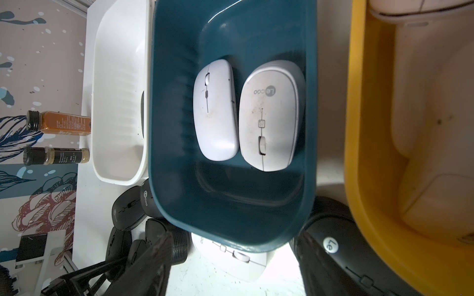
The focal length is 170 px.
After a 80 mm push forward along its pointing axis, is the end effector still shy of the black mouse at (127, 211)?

Yes

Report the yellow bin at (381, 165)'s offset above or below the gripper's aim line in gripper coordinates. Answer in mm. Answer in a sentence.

Move the gripper 20 mm up.

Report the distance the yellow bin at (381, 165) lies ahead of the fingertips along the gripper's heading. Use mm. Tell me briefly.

43 mm more.

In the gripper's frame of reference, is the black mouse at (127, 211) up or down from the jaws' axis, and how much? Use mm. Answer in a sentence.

Move the gripper 130 mm down.

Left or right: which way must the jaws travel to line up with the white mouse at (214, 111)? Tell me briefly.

From what I can see, left.

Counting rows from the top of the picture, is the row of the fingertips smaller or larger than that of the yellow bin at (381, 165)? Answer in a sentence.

The row number is larger for the fingertips.

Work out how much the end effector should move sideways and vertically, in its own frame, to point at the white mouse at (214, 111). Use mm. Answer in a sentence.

Move 24 mm left and 38 mm up.

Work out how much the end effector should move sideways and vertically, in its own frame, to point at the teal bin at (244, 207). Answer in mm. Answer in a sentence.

Move the gripper 8 mm right and 41 mm down.

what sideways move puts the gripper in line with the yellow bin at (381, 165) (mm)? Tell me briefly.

Around 108 mm right.

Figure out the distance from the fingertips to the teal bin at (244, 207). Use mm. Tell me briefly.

Estimated at 77 mm.

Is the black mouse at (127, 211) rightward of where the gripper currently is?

No

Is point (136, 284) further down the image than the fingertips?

Yes.

